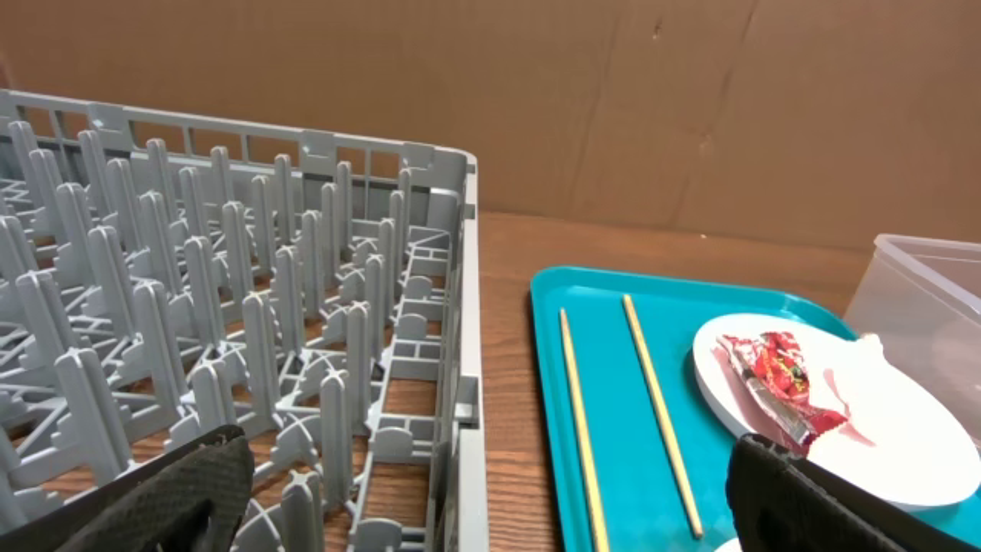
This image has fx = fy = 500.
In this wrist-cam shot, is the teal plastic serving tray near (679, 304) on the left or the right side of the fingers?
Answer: right
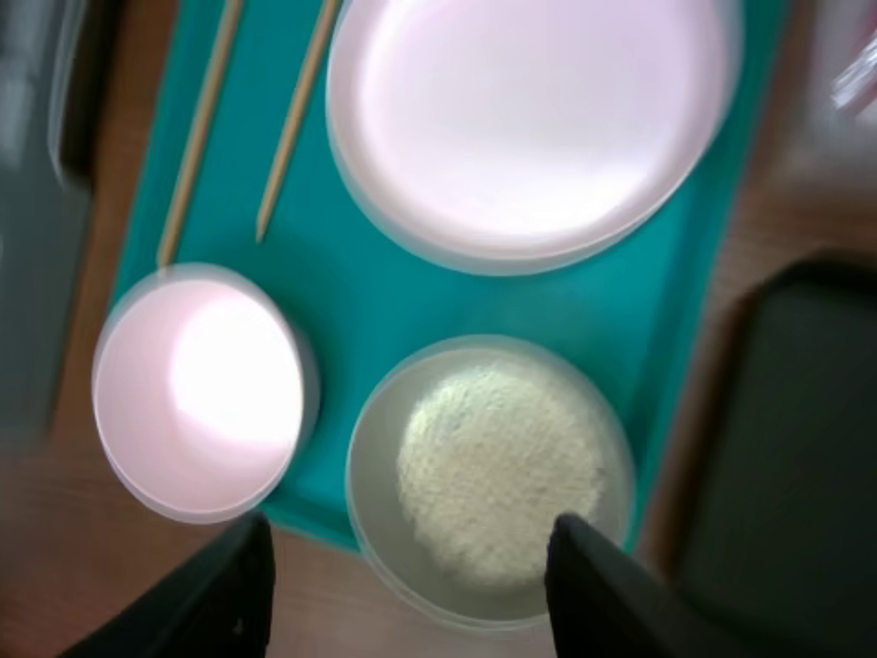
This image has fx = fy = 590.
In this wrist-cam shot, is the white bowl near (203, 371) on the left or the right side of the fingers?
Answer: left
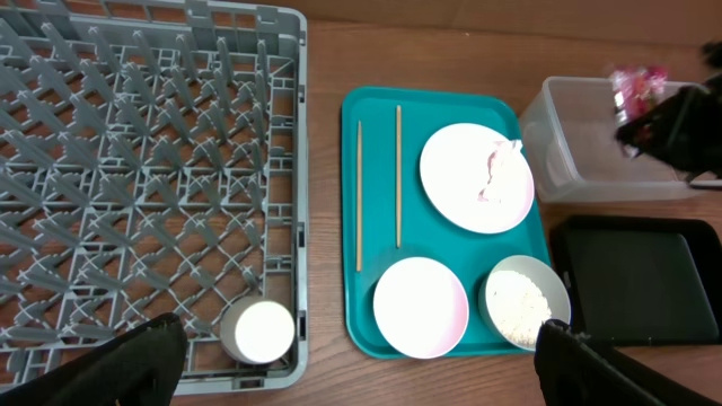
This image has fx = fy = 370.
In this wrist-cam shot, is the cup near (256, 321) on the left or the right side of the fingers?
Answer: left
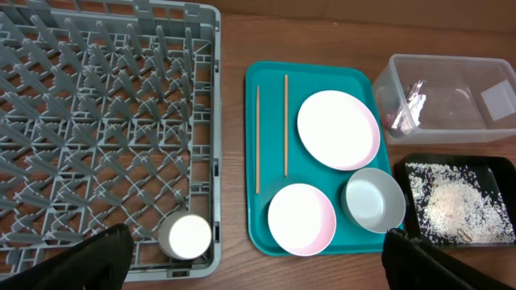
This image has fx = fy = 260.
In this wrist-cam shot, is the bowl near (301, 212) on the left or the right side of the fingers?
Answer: right
